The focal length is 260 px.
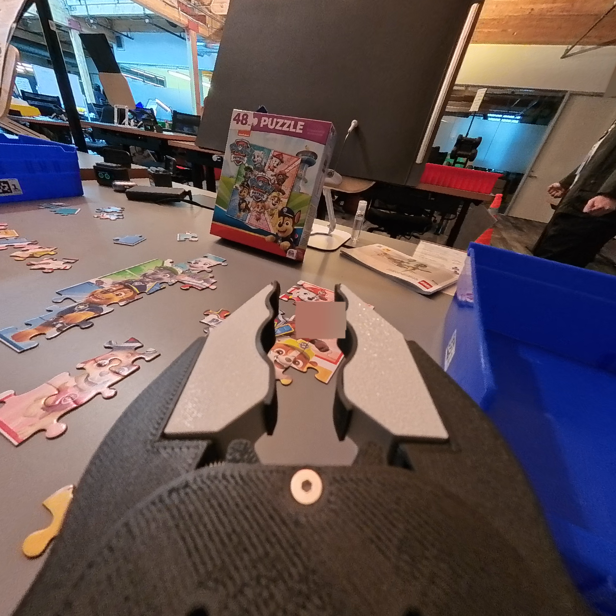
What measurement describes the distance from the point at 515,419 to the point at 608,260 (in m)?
5.385

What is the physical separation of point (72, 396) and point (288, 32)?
63.4 centimetres

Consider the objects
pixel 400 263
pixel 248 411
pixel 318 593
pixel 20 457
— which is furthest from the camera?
pixel 400 263

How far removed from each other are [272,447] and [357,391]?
0.437 ft

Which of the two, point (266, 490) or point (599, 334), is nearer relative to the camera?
point (266, 490)

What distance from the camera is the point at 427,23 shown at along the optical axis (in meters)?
0.382

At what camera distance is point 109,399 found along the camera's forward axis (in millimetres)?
193

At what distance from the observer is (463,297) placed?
0.247m

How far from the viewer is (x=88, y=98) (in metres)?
4.810

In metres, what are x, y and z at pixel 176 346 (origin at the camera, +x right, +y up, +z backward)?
(-0.126, -0.036, -0.248)

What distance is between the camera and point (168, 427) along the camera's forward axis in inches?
2.52

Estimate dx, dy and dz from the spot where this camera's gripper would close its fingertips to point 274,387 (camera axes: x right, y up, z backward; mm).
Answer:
(-10, -37, 78)

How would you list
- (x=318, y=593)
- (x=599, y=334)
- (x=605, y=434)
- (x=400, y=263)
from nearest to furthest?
(x=318, y=593) < (x=605, y=434) < (x=599, y=334) < (x=400, y=263)

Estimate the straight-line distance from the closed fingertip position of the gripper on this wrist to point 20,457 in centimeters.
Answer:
20.0

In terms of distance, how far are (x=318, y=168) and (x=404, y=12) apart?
26.6cm

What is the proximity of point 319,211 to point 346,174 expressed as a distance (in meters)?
1.880

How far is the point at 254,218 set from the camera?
1.460ft

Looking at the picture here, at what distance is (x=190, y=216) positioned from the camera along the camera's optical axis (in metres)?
0.599

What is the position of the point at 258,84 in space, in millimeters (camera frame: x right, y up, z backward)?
(-93, 422, -488)

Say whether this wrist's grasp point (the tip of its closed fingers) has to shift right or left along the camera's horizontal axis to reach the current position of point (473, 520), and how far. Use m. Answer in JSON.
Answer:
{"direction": "right", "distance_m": 0.029}

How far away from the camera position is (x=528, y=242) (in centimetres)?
408.5

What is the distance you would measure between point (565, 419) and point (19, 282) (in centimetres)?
58.6

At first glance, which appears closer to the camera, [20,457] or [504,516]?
[504,516]

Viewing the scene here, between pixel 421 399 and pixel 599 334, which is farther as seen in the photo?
pixel 599 334

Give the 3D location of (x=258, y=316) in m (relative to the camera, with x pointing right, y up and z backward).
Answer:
(-0.020, -0.003, -0.104)

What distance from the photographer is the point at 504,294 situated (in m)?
0.323

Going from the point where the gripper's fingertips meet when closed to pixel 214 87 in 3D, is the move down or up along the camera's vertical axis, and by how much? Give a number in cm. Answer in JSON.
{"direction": "up", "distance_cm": 43.5}
